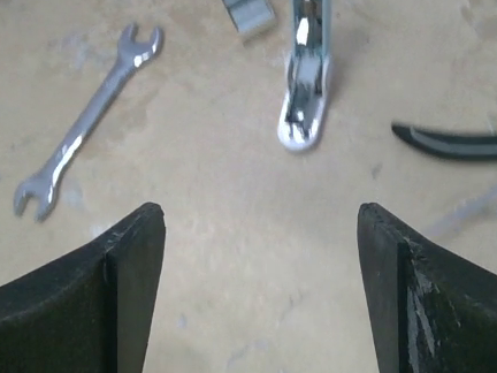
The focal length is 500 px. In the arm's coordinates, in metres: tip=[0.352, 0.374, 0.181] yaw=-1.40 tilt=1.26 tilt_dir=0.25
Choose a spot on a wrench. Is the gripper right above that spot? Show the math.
Wrench: at (136, 52)
Going straight down, the gripper lands at: (333, 280)
Offset right in the image ≈ -0.141 m
Offset up in the image ≈ 0.172 m
Image right, in the arm's axes = (cos(yaw), sin(yaw)) = (cos(-1.40), sin(-1.40)) = (0.170, -0.985)
Image up, in the arm's axes = (-sin(yaw), cos(yaw)) = (0.985, 0.170)
Move = offset right × image right + offset up × image up = -0.141 × (0.170, -0.985) + 0.172 × (0.985, 0.170) = (0.145, 0.168) m
Target = tip + move = (0.352, 0.374) + (0.145, 0.168) = (0.497, 0.542) m
Length of the move = √(0.145² + 0.168²) = 0.222 m
Lined up (within 0.02 m)? 0.222 ≥ 0.02, so no
